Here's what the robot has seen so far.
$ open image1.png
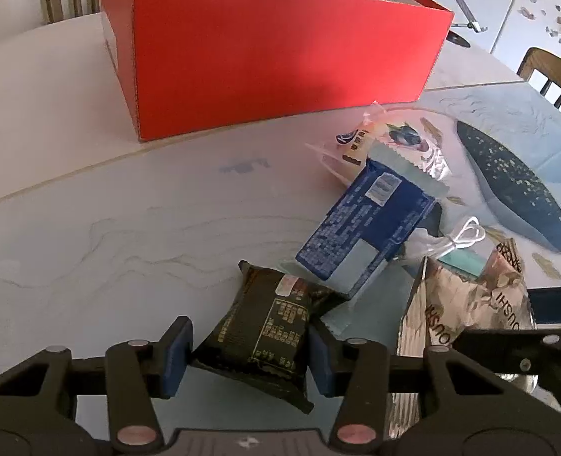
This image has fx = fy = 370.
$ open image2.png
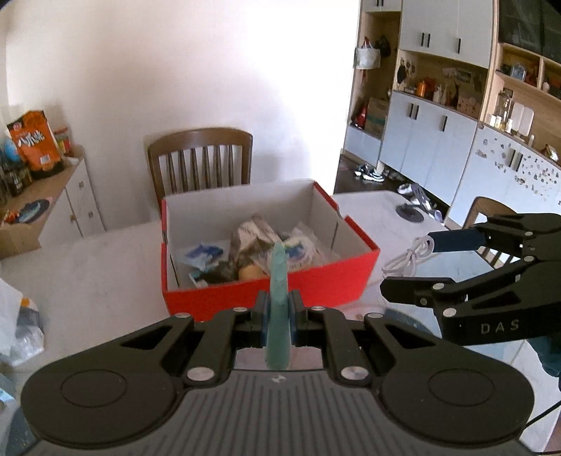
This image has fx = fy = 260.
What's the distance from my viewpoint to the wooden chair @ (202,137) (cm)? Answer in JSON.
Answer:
{"answer_cm": 102.6}
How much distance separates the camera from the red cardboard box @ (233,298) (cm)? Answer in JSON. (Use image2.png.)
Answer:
{"answer_cm": 28.6}
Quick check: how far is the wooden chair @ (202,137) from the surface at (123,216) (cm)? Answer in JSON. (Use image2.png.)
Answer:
{"answer_cm": 52.9}
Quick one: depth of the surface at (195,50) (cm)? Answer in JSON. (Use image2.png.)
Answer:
{"answer_cm": 81.8}
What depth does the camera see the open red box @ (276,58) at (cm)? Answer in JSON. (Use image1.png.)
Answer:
{"answer_cm": 24.0}
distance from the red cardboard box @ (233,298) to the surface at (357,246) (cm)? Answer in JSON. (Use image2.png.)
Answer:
{"answer_cm": 20.2}
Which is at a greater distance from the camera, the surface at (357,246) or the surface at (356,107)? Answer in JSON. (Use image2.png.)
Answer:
{"answer": "surface at (356,107)"}
